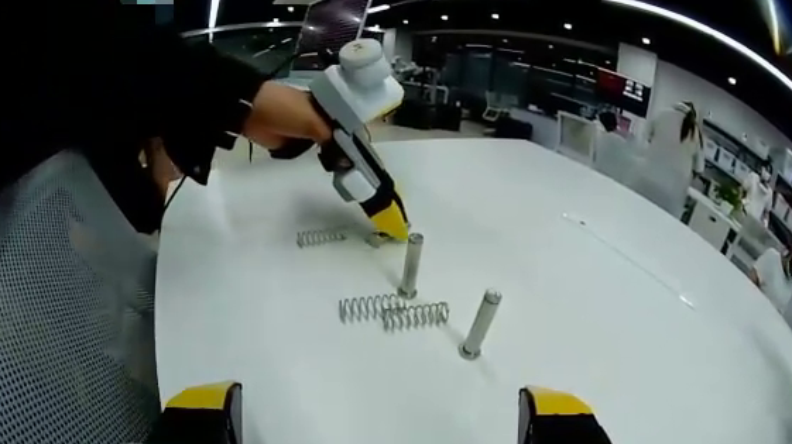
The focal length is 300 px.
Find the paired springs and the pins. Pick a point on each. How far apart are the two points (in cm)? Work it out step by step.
Paired springs: at (391, 313), depth ≈ 23.8 cm
Pins: at (408, 265), depth ≈ 23.7 cm
Difference across the image ≈ 4.1 cm
Depth difference = 23.8 - 23.7 = 0.1 cm
Straight-line distance = √(difference across the image² + depth difference²) = √(4.1² + 0.1²) = 4.1 cm
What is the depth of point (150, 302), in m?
0.239
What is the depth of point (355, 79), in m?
0.214
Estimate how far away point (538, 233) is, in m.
0.372
